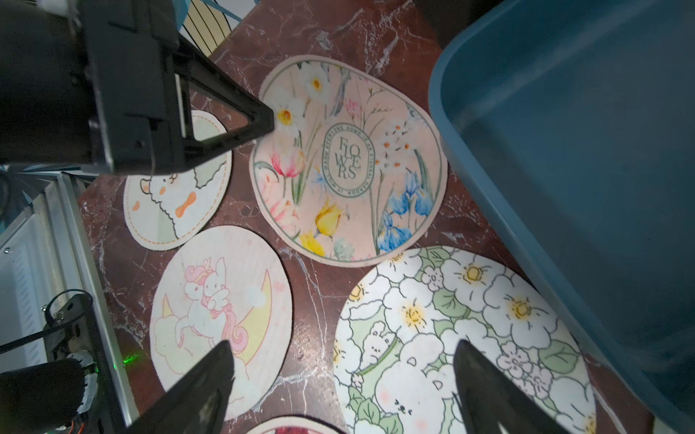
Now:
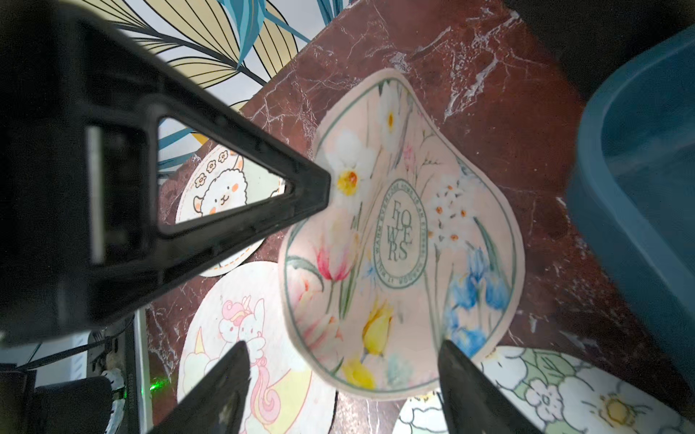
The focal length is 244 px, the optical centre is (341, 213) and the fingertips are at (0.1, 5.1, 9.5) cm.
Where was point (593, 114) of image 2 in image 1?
[434, 83]
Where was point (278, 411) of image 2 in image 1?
[246, 341]
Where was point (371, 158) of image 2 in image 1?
[301, 104]
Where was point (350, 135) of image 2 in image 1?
[281, 89]
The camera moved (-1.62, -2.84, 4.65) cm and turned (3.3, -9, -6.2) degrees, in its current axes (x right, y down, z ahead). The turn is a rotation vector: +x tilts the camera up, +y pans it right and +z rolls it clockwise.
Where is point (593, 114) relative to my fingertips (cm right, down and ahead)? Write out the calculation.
Match in image 1: (434, 83)
Lens distortion: small
Without the rotation = (434, 83) rotated by (-3.3, 9, 6.2) degrees = (492, 104)
Disparity in x = 492 - 593 = -101 px
Pixels from centre = 492 - 341 = 151 px
Depth = (focal length * move right - pixels from centre * move ahead) / disparity = (244 * (-1.62) - 151 * 4.65) / (-101) = (-395.28 - 702.15) / (-101) = -1097.43 / (-101) = 10.9 cm
Right of the camera ~ 11.3 cm
Down from the camera ~ -4.1 cm
From the fingertips = (right, down, depth) - fingertips = (11.3, -4.1, 10.9) - (0.1, 5.1, 9.5) = (11.2, -9.2, 1.4) cm
Would closing now pinch that exact spot? no
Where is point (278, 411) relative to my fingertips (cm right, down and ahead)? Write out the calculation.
Match in image 1: (246, 341)
Lens distortion: small
Without the rotation = (246, 341) rotated by (-3.3, 9, 6.2) degrees = (272, 343)
Disparity in y = 343 - 411 = -68 px
Pixels from centre = 343 - 213 = 130 px
Depth = (focal length * move down - pixels from centre * move ahead) / disparity = (244 * (-2.84) - 130 * 4.65) / (-68) = (-692.96 - 604.5) / (-68) = -1297.46 / (-68) = 19.1 cm
Right of the camera ~ -4.9 cm
Down from the camera ~ 14.5 cm
From the fingertips = (right, down, depth) - fingertips = (-4.9, 14.5, 19.1) - (0.1, 5.1, 9.5) = (-5.0, 9.4, 9.6) cm
Would closing now pinch that exact spot? no
